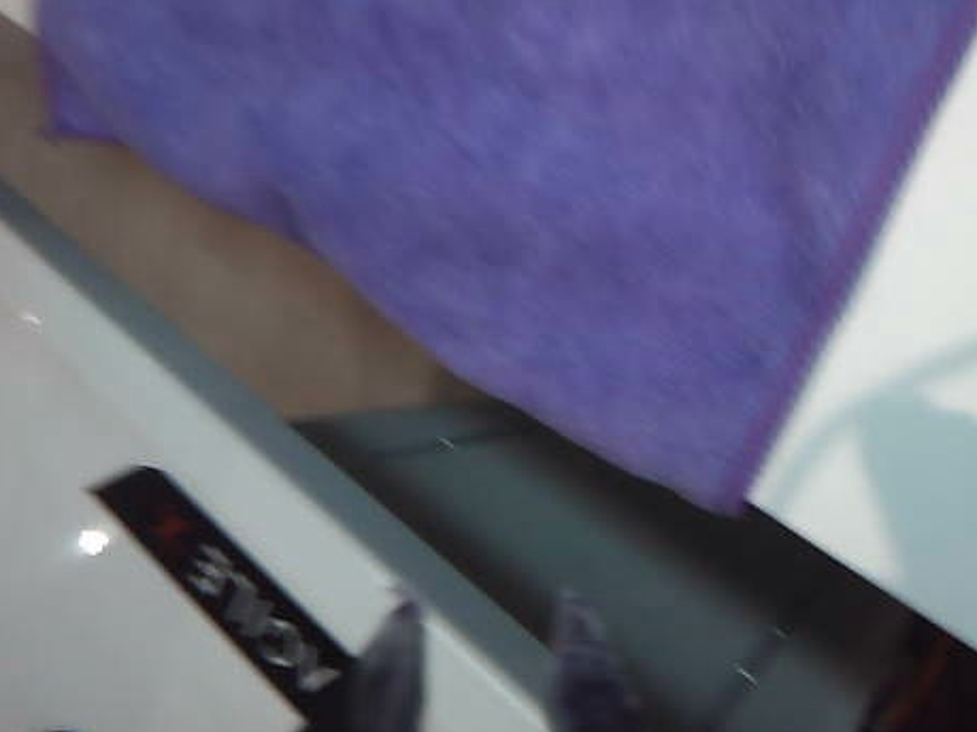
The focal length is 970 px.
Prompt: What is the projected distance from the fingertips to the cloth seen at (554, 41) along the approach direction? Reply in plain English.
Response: 163 millimeters forward.

